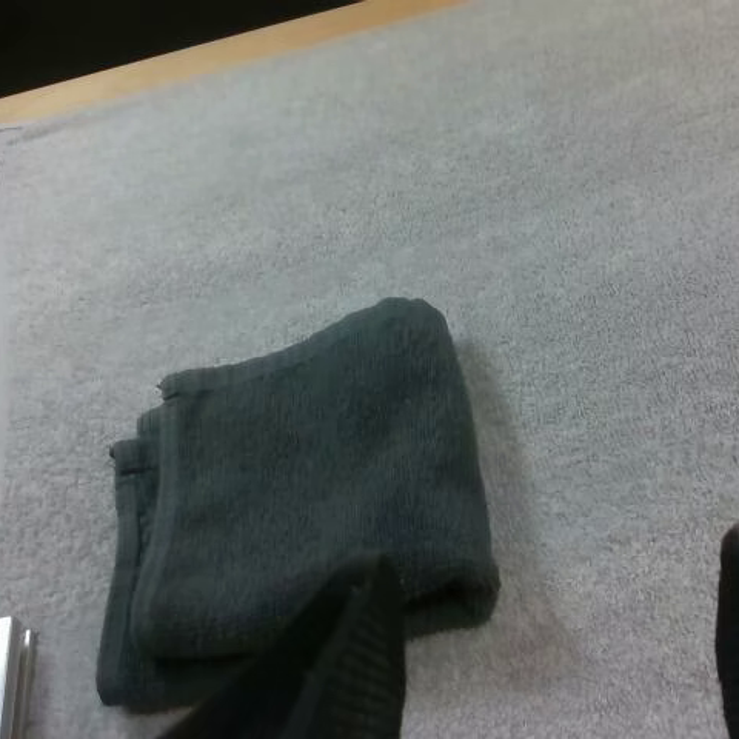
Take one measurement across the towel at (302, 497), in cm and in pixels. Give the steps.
Real size ≈ 14.5 cm
Edges: (117, 548), (476, 450)
Apparent size = √((476 - 117)² + (548 - 450)²) = 372 px
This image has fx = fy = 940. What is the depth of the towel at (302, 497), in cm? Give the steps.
Depth = focal length × real size / apparent size = 940 × 14.5 / 372 = 36.6 cm
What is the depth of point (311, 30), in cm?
65.6
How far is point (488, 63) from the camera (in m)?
0.594
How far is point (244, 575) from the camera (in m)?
0.335
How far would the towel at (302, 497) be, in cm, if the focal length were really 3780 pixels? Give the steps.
Depth = focal length × real size / apparent size = 3780 × 14.5 / 372 = 147.3 cm
